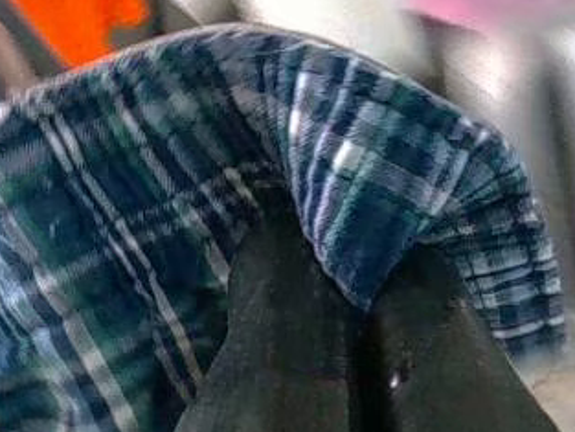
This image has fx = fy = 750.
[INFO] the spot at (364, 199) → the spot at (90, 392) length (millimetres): 46
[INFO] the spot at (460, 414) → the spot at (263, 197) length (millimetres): 46
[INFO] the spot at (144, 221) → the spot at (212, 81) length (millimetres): 22
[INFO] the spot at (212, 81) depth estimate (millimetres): 90
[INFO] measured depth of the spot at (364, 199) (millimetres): 82
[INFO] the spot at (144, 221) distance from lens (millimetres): 99
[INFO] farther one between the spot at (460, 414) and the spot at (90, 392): spot at (90, 392)
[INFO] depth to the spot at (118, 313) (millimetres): 100
